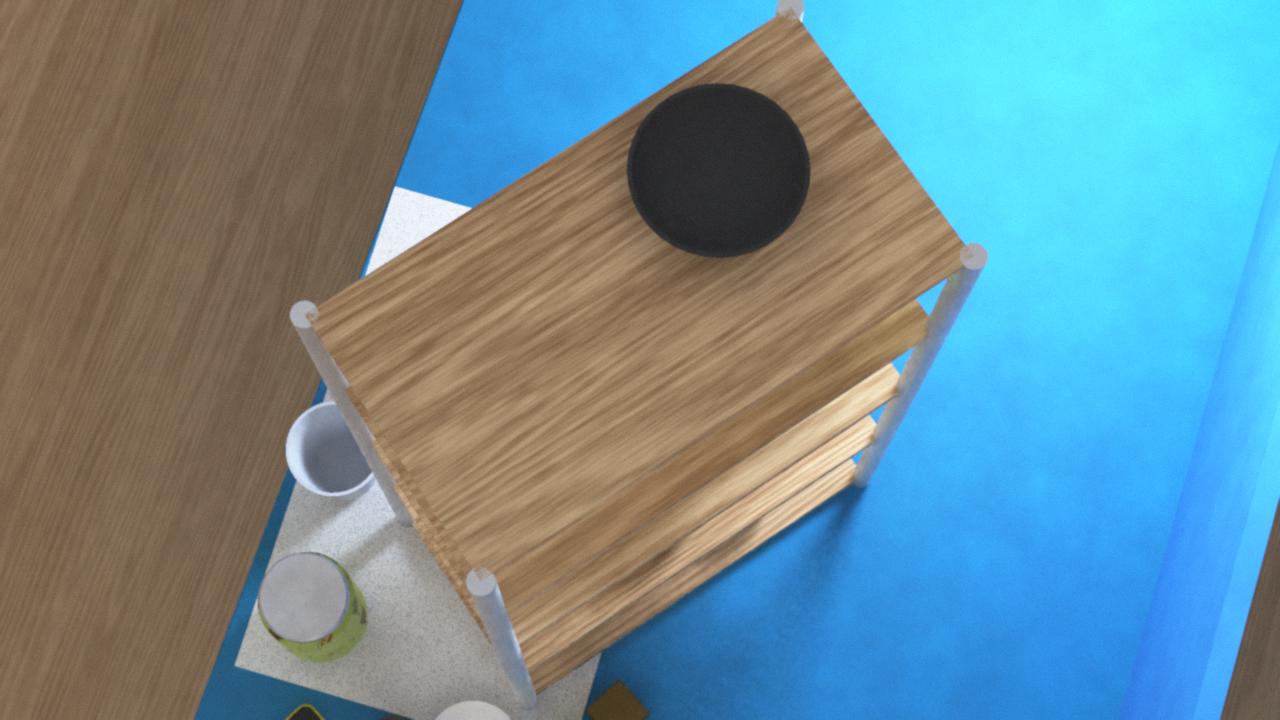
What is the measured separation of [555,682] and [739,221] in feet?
2.56

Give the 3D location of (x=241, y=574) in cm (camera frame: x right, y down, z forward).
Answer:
(-49.1, 26.4, 288.6)

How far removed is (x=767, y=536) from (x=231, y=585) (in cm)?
94.2

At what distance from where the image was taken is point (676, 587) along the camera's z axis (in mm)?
2171

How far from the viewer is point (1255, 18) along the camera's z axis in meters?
2.33

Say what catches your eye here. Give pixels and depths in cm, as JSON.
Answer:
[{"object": "jar", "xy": [312, 607], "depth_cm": 204.5}, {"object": "cup", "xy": [327, 454], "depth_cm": 221.0}]

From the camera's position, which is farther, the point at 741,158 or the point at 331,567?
the point at 331,567

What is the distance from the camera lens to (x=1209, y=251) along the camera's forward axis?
7.443 feet

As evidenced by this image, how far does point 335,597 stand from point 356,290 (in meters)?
0.62

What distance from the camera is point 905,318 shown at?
167.5 cm

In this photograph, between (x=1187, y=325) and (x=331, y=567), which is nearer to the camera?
(x=331, y=567)

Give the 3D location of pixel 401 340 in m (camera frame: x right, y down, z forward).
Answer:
(-0.151, -0.012, 1.483)

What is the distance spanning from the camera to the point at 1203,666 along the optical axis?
185.9 cm

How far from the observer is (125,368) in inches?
116.05

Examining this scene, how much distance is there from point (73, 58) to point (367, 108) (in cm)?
39.0

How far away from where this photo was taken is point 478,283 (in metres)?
1.49

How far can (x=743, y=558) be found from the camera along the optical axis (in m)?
2.19
